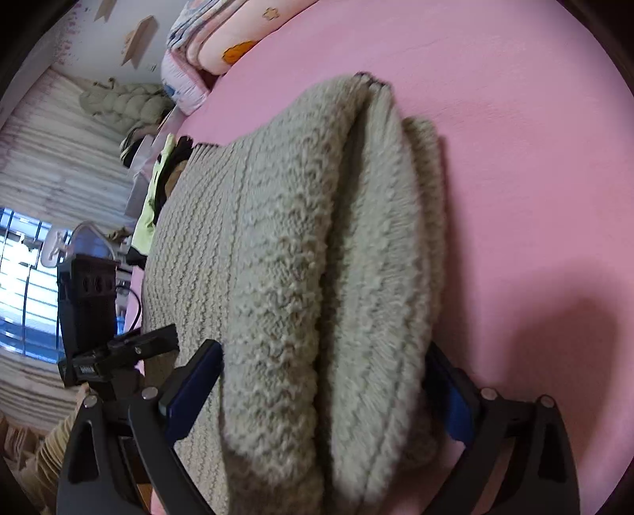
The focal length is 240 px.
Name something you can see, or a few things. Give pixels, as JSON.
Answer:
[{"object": "pink bed", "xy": [555, 222]}, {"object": "window", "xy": [24, 277]}]

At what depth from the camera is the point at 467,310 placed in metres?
0.087

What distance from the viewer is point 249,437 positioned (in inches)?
2.60

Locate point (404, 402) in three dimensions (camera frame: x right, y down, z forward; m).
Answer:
(0.027, 0.041, 0.064)

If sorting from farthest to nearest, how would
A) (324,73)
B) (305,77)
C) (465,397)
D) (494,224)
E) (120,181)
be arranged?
(120,181)
(305,77)
(324,73)
(494,224)
(465,397)

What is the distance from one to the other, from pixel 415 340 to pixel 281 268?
0.049 m

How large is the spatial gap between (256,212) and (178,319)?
0.361 feet

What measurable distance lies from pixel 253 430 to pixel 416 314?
0.218 feet

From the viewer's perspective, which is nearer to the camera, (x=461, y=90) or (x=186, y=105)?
(x=461, y=90)

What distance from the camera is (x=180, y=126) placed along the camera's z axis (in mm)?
1085

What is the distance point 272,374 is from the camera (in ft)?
0.239

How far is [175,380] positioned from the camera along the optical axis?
2.96 inches

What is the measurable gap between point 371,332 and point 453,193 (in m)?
0.082

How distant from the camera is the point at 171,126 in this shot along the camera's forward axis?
1.043 m

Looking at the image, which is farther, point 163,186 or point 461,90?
point 163,186

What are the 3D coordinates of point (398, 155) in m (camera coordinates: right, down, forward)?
(0.033, -0.048, 0.087)

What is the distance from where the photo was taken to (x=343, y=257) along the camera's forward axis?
87 mm

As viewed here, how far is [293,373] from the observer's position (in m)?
0.074
